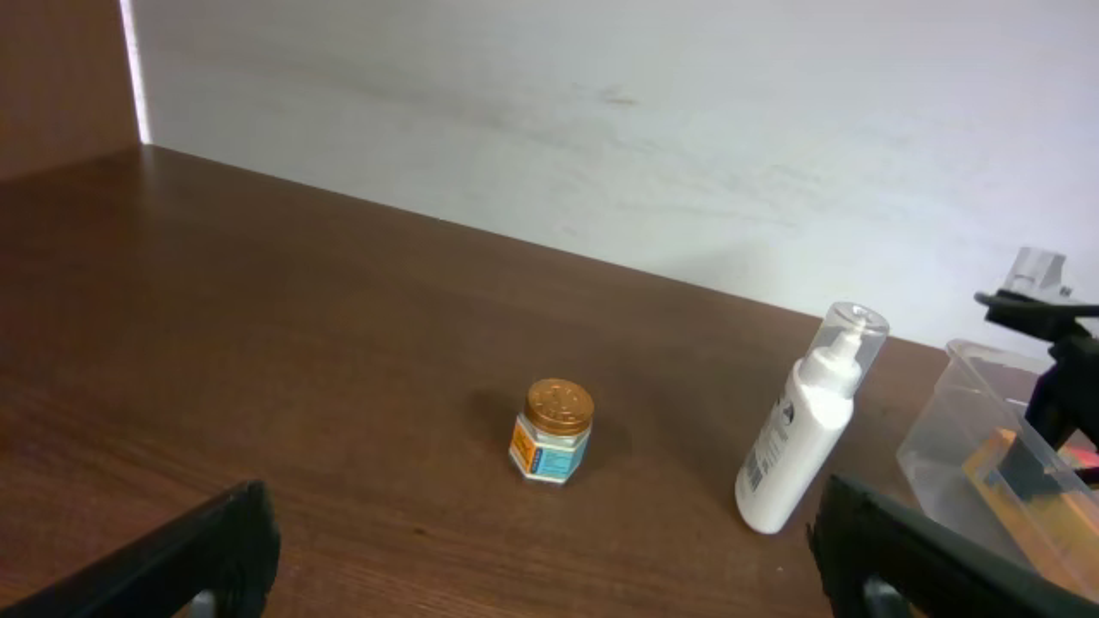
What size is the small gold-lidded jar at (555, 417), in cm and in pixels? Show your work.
Real size: about 5.8 cm
Opposite edges: (538, 479), (566, 382)
Size in the image = sqrt((566 - 538)^2 + (479 - 382)^2) = 101 px
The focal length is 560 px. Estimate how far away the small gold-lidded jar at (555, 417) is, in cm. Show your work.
Depth = focal length * real size / size in the image = 560 * 5.8 / 101 = 32.2 cm
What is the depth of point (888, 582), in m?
0.076
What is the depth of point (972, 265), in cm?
57.0
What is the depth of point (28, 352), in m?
0.333
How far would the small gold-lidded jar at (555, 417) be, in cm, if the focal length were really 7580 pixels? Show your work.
Depth = focal length * real size / size in the image = 7580 * 5.8 / 101 = 435.3 cm
